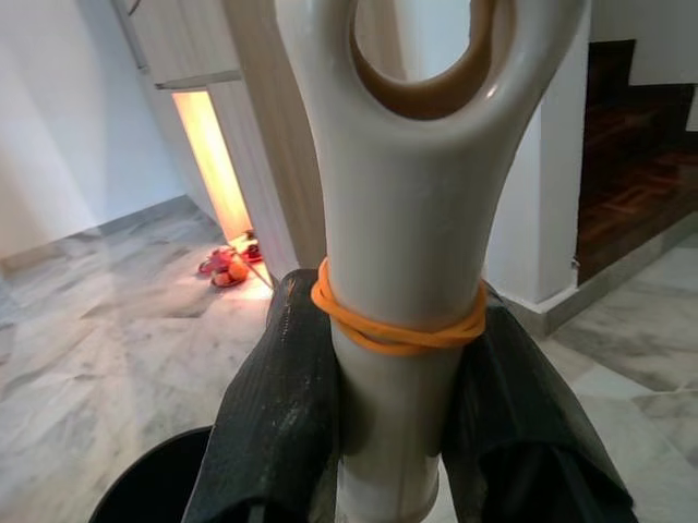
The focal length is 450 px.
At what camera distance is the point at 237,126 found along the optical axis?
4.132ft

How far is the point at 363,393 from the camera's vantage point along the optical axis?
0.217 feet

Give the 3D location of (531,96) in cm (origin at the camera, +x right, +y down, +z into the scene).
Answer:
(3.1, -2.8, 7.6)

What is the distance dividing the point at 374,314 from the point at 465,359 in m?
0.023

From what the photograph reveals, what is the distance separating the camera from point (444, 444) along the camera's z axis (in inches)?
3.14

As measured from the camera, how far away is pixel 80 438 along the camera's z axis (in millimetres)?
1244

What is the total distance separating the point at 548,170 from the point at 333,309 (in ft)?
3.454

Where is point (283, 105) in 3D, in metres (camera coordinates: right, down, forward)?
(-0.170, -0.382, 1.098)

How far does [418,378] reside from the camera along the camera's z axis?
63 millimetres

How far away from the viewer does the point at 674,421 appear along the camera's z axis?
0.931 metres

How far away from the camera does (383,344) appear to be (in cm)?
5.9

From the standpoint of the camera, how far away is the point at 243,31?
0.997m

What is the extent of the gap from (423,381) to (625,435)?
1.085 m

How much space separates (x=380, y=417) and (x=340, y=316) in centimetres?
2.0

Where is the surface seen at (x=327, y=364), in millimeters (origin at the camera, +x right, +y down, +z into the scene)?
(-3, 15, 64)

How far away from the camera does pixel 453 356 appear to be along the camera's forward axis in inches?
2.55
